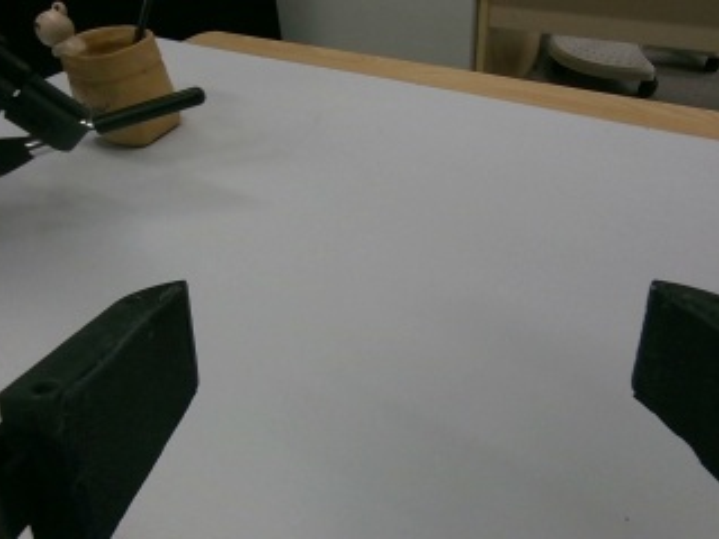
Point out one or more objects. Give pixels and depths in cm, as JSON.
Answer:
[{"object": "held brush", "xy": [147, 108], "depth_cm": 34.4}, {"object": "cup", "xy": [120, 72], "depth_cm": 37.8}]

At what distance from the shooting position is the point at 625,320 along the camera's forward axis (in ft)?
0.777

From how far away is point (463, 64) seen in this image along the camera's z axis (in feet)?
4.894

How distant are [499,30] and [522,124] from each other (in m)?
1.302

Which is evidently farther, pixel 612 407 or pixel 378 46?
pixel 378 46

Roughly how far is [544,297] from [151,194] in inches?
11.03

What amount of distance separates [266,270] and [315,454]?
0.394 feet

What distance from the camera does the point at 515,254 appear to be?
0.279m

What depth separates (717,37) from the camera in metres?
1.137

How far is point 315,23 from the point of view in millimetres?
1644

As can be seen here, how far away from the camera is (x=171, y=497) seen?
0.195 meters

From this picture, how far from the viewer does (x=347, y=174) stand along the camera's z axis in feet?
1.172

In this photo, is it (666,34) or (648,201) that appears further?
(666,34)

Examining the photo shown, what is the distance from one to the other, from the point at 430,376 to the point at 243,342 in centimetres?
9.6

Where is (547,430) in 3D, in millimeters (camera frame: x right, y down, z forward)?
(78, 67, 200)

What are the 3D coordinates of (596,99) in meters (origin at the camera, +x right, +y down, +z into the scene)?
(0.220, -0.157, 0.446)

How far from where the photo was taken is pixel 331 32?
5.389 feet

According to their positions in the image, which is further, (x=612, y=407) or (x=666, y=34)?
(x=666, y=34)
